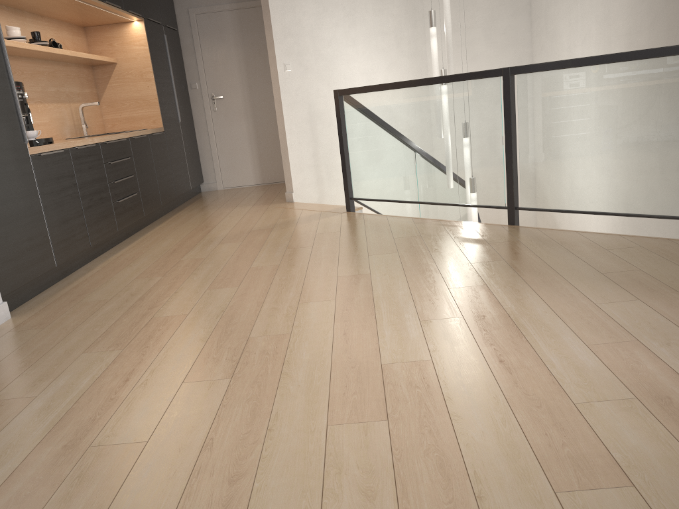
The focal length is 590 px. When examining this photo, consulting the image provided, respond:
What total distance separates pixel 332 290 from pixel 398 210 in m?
2.59

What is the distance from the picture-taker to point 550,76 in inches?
137

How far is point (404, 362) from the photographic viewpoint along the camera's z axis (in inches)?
82.2

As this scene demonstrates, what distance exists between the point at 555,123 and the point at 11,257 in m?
3.20

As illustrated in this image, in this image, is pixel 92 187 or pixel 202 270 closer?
pixel 202 270

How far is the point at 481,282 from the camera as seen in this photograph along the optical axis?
2.83 m

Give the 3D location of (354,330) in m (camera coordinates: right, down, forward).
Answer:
(0.06, 0.31, 2.42)

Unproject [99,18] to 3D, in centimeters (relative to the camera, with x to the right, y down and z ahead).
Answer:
(-219, -215, 536)

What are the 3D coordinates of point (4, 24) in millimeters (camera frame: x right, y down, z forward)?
(-2503, -1724, 4400)

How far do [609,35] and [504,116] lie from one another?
73.9 inches

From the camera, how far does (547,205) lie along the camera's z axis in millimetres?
3690

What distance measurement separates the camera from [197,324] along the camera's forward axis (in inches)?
106

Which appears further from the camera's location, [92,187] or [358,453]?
[92,187]

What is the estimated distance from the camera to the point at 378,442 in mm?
1622

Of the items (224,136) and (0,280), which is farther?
(224,136)

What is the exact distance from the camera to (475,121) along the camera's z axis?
391cm

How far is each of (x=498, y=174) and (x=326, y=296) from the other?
5.47ft

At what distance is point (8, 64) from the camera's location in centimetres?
334

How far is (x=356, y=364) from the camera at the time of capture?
211 cm

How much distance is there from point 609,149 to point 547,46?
3.52 metres

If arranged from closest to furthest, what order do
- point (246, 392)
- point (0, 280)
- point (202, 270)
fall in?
point (246, 392), point (0, 280), point (202, 270)

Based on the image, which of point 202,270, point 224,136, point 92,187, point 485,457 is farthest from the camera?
point 224,136

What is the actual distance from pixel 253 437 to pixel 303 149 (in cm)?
436
